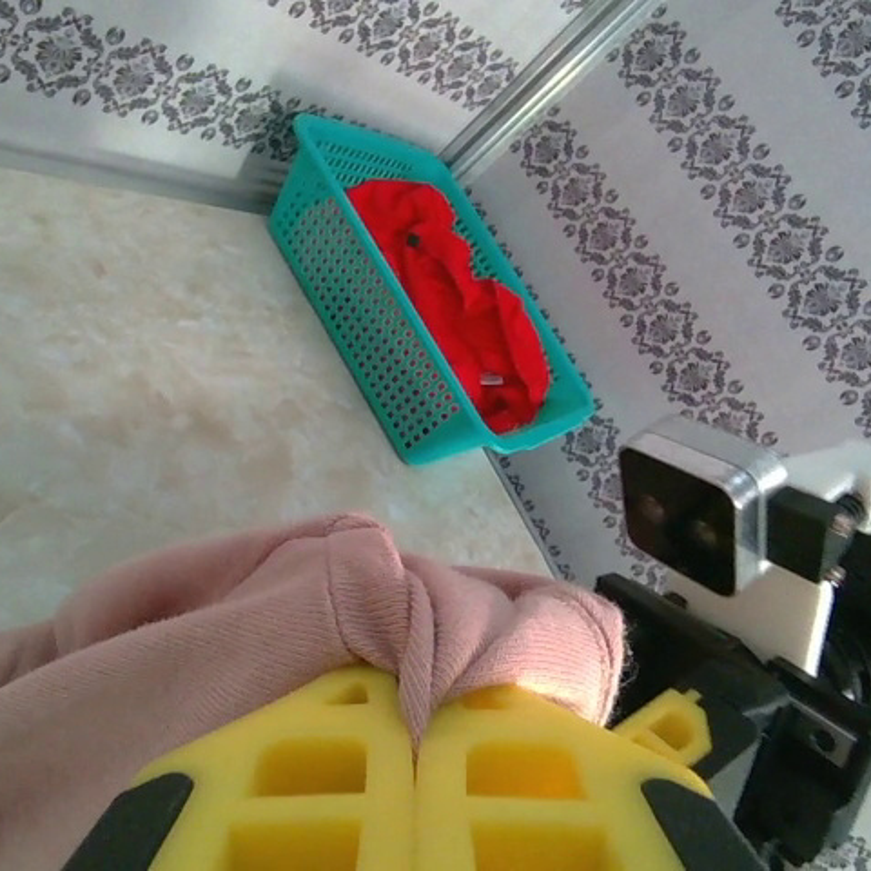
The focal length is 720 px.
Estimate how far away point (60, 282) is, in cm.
48.0
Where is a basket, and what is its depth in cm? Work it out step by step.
Position in the image: (416, 398)
Edge pixels: (300, 116), (512, 450)
Apparent size = sqrt((512 - 300)**2 + (450 - 116)**2) = 396 px
Real size ~ 34.5 cm
Distance from the camera = focal length * real size / apparent size = 720 * 34.5 / 396 = 62.7 cm
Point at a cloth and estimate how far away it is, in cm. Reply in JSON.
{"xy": [481, 327], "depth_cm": 78.2}
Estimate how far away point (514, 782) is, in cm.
7.3
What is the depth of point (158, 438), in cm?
47.2
